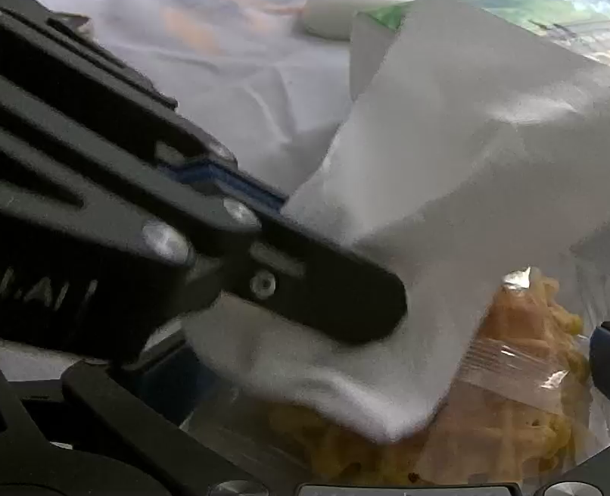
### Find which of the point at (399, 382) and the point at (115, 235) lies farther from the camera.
point at (399, 382)

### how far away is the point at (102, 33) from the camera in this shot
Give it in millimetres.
299

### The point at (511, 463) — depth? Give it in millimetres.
105

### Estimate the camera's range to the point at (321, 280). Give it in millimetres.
106

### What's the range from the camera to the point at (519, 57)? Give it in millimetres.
104

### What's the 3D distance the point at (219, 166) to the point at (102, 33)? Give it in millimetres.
240

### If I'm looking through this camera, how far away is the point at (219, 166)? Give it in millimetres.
108

